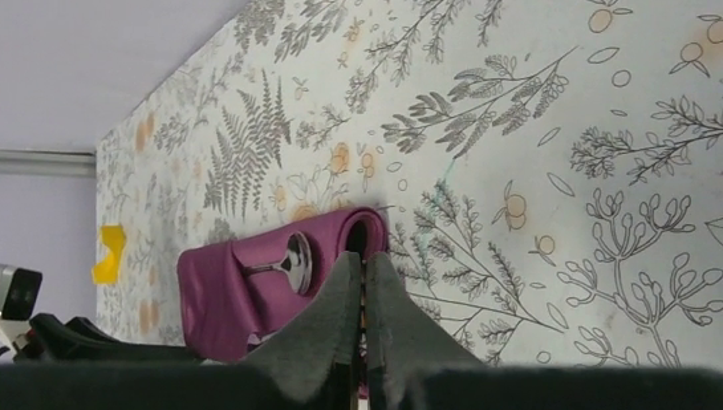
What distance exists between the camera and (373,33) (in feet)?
0.985

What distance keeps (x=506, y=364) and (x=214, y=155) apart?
321 mm

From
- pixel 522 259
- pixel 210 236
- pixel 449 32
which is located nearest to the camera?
pixel 522 259

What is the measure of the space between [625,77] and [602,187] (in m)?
0.037

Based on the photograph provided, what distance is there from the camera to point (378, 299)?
0.356 feet

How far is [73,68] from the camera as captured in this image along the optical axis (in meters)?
0.543

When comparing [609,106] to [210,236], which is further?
[210,236]

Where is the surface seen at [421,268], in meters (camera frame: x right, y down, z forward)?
(0.028, 0.029, 0.265)

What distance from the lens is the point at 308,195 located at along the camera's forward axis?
34.9 centimetres

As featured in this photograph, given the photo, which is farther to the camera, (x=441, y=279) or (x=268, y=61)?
(x=268, y=61)

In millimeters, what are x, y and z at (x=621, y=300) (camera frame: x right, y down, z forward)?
(85, 31, 186)

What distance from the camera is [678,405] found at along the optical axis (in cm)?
3.2

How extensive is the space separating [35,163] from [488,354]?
0.812 metres

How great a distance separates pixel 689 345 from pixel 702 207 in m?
0.041

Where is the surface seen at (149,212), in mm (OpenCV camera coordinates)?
(-227, 9, 617)

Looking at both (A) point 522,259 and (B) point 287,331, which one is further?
(A) point 522,259

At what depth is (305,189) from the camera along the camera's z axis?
0.353 m

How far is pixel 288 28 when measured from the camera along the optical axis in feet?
1.230

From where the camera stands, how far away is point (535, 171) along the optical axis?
0.215 meters

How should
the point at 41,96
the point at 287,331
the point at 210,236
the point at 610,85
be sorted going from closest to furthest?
the point at 287,331, the point at 610,85, the point at 210,236, the point at 41,96

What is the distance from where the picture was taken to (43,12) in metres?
0.433

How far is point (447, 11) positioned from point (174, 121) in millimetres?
376

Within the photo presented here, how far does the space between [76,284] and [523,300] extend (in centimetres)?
81.2
